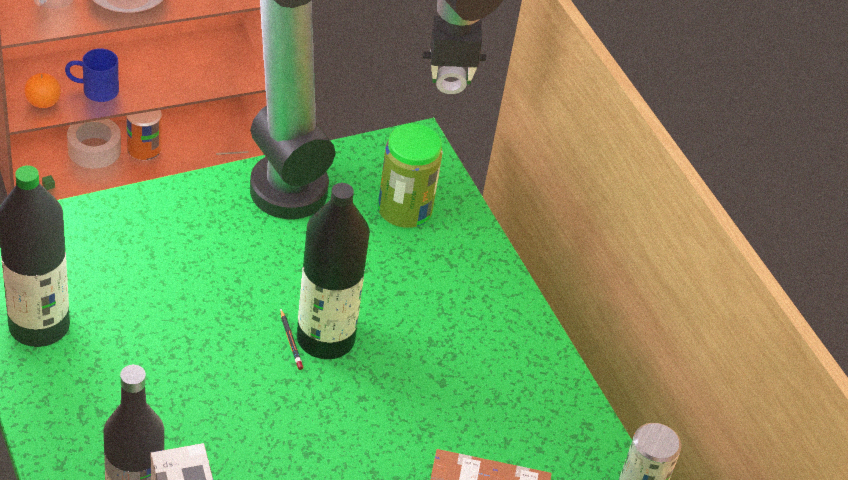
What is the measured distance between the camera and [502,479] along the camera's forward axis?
7.697ft

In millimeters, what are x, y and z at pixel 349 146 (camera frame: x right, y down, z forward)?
(-123, -155, 2777)

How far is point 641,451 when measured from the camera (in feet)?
7.442

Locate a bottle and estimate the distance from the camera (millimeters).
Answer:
(332,276), 2332 millimeters

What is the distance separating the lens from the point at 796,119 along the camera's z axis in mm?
3987

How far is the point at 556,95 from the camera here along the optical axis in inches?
106.68

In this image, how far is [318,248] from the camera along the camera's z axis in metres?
2.302

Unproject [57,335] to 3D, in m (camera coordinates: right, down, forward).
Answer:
(-0.530, 0.138, 2.423)

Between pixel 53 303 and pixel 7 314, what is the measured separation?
8.8 cm

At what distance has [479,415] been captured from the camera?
2.429 m

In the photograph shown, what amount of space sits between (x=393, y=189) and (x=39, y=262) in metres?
0.583

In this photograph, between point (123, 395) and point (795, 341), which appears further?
point (795, 341)

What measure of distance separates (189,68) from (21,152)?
1.385 ft

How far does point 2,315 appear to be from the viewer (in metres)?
2.453

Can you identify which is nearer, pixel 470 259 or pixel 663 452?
pixel 663 452

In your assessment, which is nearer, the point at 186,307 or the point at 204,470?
the point at 204,470

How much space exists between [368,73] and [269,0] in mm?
1585

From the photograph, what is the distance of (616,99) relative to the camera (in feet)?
8.292
